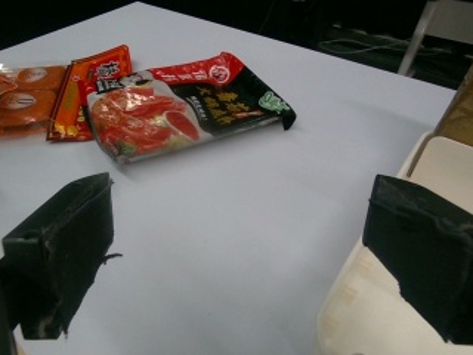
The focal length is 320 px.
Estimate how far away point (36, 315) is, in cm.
6.6
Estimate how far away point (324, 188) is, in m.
0.29
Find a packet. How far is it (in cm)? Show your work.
Position in the image: (161, 110)
Edges: (92, 124), (269, 88)
Size in the image = √((269 - 92)² + (124 - 88)²) = 181 px
Actual size ≈ 19.3 cm
Distance = focal length × actual size / size in the image = 320 × 19.3 / 181 = 34.1 cm
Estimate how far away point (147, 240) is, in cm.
25.6
